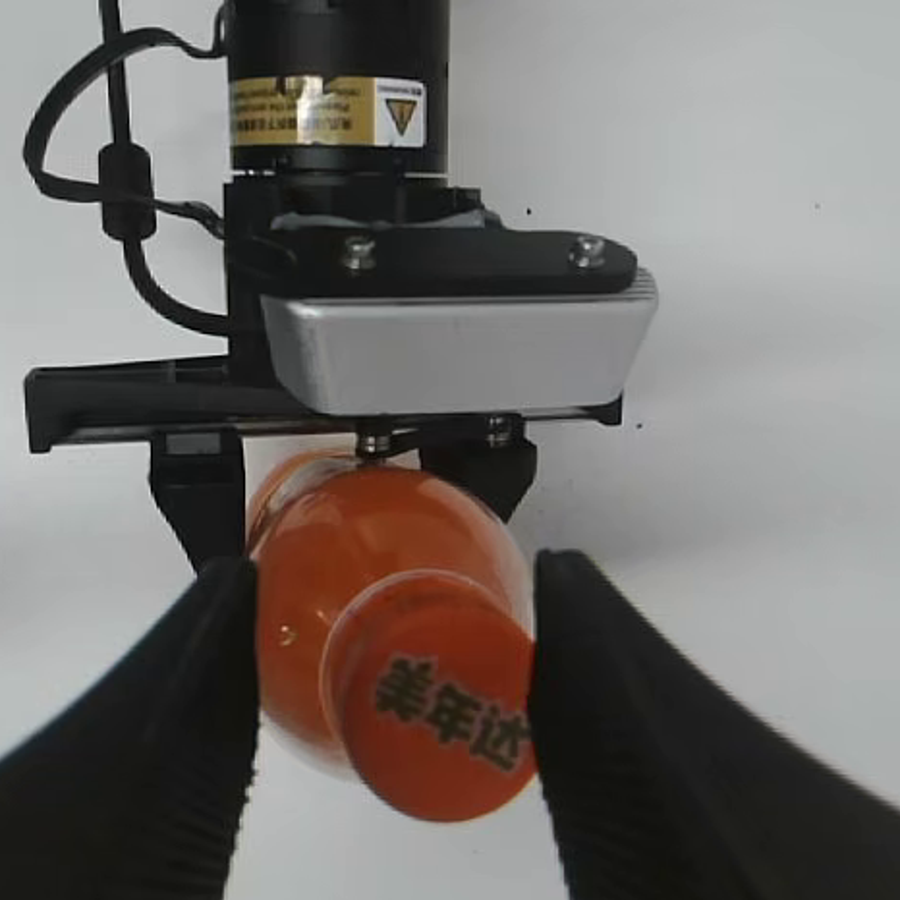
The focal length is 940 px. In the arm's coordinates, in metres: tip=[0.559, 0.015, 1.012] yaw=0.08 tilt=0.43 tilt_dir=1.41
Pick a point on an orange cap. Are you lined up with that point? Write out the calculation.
Orange cap: pixel (427, 661)
Where the gripper would land: (398, 621)
Offset right in the picture ≈ 0.004 m
Offset up in the picture ≈ -0.004 m
Picture right, in the arm's axes = (cos(yaw), sin(yaw)) = (cos(0.08), sin(0.08)) = (0.997, 0.080)
Picture up, in the arm's axes = (-sin(yaw), cos(yaw)) = (-0.080, 0.997)
Move = offset right × picture right + offset up × picture up = 0.004 × (0.997, 0.080) + (-0.004) × (-0.080, 0.997) = (0.004, -0.004) m
Goal = tip + move = (0.559, 0.015) + (0.004, -0.004) = (0.563, 0.011) m
Length of the move = √(0.004² + (-0.004)²) = 0.006 m
Lined up (within 0.02 m)? 0.006 < 0.02, so yes
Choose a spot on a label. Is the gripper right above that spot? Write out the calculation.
Label: pixel (277, 111)
Where the gripper would land: (398, 621)
Offset right in the picture ≈ -0.015 m
Offset up in the picture ≈ 0.100 m
Picture right, in the arm's axes = (cos(yaw), sin(yaw)) = (cos(0.08), sin(0.08)) = (0.997, 0.080)
Picture up, in the arm's axes = (-sin(yaw), cos(yaw)) = (-0.080, 0.997)
Move = offset right × picture right + offset up × picture up = -0.015 × (0.997, 0.080) + 0.100 × (-0.080, 0.997) = (-0.023, 0.099) m
Goal = tip + move = (0.559, 0.015) + (-0.023, 0.099) = (0.536, 0.114) m
Length of the move = √((-0.023)² + 0.099²) = 0.102 m
Lined up (within 0.02 m)? 0.102 ≥ 0.02, so no
